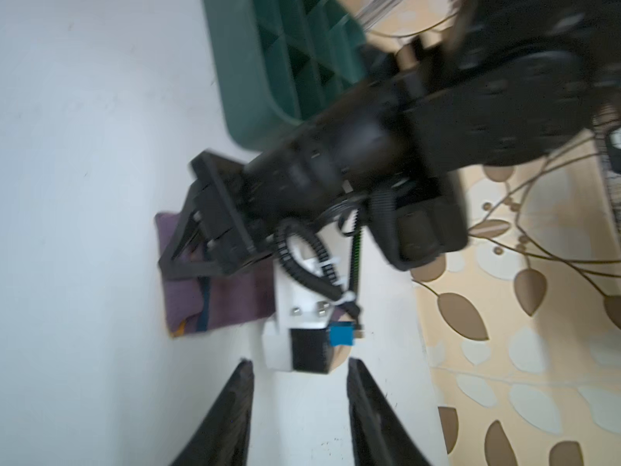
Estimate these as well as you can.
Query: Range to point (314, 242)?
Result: ~16.5 cm.
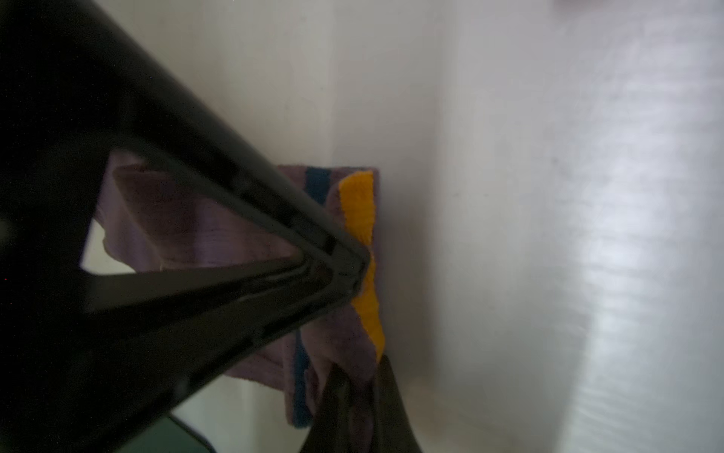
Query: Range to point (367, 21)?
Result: ~7.6 cm.
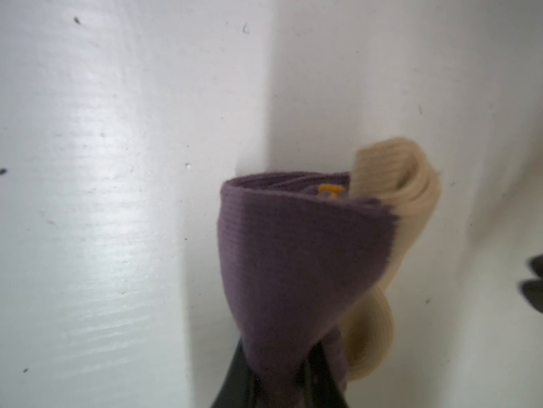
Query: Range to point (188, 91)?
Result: ~8.5 cm.
